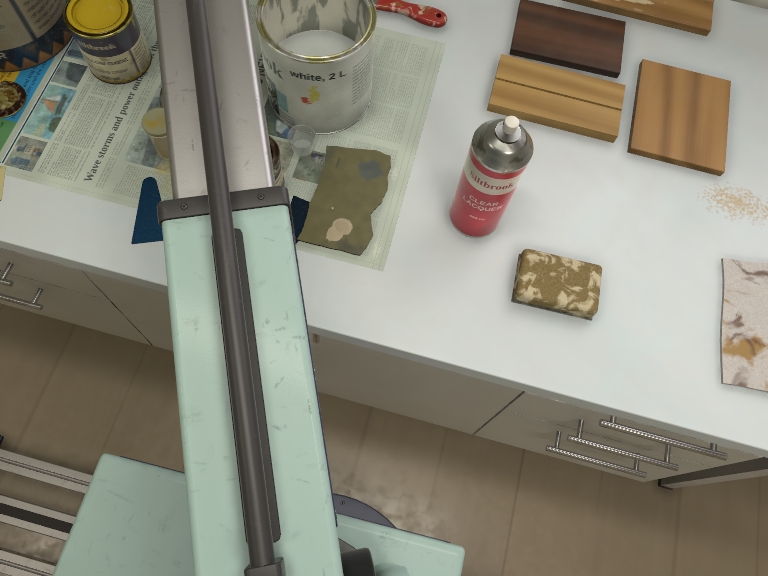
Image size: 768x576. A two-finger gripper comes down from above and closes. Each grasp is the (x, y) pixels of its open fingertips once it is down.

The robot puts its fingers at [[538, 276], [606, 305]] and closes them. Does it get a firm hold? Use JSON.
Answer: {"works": false, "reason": "finger_hits_object"}

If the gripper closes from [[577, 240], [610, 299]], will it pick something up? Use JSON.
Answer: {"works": false, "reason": "slips"}

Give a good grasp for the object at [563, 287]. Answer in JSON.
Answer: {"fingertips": [[562, 322], [568, 256]]}

